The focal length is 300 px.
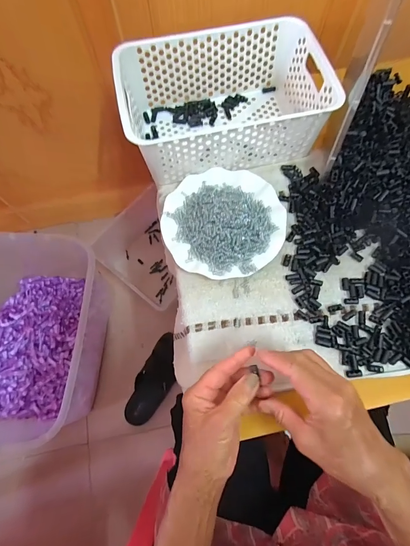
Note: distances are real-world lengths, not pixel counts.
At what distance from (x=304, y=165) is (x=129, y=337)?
696 millimetres

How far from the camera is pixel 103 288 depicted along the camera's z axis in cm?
90.8

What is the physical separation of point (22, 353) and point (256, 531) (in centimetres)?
69.5

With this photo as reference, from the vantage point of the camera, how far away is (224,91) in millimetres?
555

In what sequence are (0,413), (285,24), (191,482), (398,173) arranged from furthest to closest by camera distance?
(0,413) → (285,24) → (398,173) → (191,482)

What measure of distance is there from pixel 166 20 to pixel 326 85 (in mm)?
310

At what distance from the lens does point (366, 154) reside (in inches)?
17.62

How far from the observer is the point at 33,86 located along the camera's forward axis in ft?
1.941

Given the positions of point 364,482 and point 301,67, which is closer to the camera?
point 364,482

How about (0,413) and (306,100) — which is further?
(0,413)

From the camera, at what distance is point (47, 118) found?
2.199 ft

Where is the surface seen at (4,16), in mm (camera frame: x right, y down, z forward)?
(-325, -418, 490)

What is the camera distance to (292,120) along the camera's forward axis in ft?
1.372

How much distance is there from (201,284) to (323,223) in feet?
0.669

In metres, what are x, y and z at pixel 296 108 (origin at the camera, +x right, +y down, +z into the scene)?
(0.163, -0.294, 0.536)

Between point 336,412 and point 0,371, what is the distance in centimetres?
83.8

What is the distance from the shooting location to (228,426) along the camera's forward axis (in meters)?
0.300

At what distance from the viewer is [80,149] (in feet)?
2.543

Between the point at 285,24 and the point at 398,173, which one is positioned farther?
the point at 285,24

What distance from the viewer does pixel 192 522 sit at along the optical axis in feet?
0.970

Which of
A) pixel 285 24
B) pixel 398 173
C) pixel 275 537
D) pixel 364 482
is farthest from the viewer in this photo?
pixel 285 24

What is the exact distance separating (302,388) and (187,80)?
0.522 metres

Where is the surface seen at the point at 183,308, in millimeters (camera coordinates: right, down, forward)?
(-31, 50, 432)
